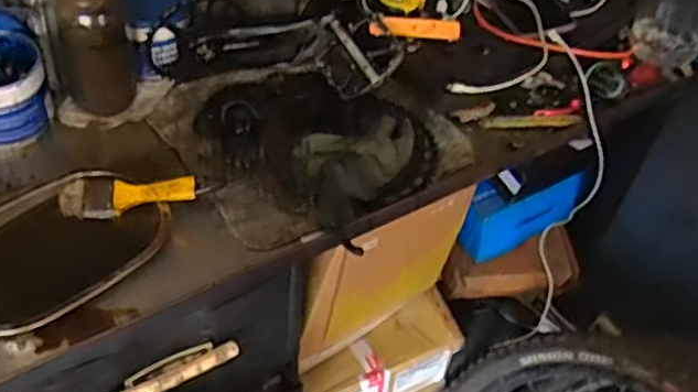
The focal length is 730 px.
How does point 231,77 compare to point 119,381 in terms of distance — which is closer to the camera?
point 119,381

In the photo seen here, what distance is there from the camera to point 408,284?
1039 mm

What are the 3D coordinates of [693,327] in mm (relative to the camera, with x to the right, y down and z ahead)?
(577, 221, 1219)

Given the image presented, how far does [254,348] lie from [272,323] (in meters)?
0.04

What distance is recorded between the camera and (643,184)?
1205 mm

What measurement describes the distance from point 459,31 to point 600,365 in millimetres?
545

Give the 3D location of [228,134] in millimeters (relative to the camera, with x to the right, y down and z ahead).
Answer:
(-137, -70, 826)

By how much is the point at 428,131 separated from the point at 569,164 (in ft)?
1.23

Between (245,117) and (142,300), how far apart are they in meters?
0.25

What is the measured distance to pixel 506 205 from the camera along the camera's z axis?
114.4 centimetres

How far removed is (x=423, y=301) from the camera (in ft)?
3.89

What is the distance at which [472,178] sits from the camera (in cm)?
81.6

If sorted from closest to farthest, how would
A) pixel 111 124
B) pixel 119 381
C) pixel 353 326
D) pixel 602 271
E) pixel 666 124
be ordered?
pixel 119 381 → pixel 111 124 → pixel 353 326 → pixel 666 124 → pixel 602 271

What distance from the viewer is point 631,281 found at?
4.229 feet

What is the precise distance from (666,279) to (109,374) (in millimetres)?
933

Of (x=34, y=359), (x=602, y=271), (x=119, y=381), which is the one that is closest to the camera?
(x=34, y=359)

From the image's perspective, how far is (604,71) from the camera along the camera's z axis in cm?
91.4

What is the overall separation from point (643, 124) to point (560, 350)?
38.1cm

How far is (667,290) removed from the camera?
1.24 meters

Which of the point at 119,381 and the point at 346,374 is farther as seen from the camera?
the point at 346,374

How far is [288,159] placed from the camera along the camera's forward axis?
79.1cm

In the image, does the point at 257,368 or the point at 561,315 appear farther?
the point at 561,315

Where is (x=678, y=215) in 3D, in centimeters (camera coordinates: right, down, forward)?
(53.4, 3.1, 117.7)
